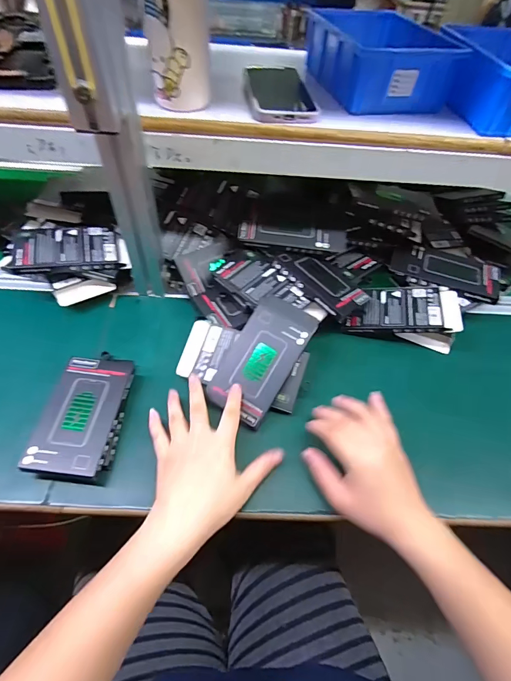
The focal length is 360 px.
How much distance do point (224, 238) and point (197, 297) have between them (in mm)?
106

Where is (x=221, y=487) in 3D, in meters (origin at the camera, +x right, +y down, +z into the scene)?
(-0.032, 0.138, 0.340)

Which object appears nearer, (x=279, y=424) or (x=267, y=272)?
(x=279, y=424)

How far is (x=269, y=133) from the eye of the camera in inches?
15.63

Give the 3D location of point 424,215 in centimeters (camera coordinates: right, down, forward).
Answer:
(26.0, -19.3, 55.3)

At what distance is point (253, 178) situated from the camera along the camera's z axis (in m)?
0.55

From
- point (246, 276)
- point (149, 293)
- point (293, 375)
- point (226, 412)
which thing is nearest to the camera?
point (226, 412)

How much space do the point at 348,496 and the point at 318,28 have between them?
0.58 metres

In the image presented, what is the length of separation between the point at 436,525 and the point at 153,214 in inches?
18.25

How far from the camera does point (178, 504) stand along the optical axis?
0.32 metres

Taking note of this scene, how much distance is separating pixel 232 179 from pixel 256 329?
0.25m

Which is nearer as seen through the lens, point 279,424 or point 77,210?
point 279,424

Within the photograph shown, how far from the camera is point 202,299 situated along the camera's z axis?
0.51 meters

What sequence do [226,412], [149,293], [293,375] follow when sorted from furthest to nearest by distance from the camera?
[149,293]
[293,375]
[226,412]

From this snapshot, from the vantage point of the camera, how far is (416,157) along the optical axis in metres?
1.17

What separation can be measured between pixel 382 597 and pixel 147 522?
867 millimetres

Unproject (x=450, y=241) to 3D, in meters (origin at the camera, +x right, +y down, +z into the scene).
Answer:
(0.316, -0.161, 0.584)

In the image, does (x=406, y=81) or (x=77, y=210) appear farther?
(x=77, y=210)

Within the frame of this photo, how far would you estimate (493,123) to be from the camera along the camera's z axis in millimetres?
397

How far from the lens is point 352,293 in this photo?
0.50 metres

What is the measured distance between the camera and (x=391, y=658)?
2.838ft

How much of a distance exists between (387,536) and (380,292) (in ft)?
1.06

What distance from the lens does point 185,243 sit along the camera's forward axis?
543 millimetres
